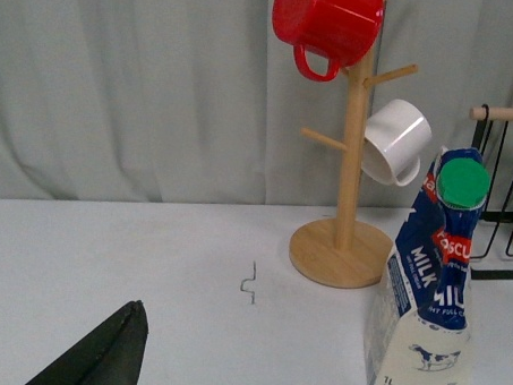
- If the robot exchanged the positions of the green cap at pixel [464, 181] and the cup, would the green cap at pixel [464, 181] appear on the right or left of the cup?
(A) left
(B) right
- A
- Which way should a virtual pan shift the view, right or left, so that the green cap at pixel [464, 181] drifts toward the centre?
(A) left
(B) right
- B
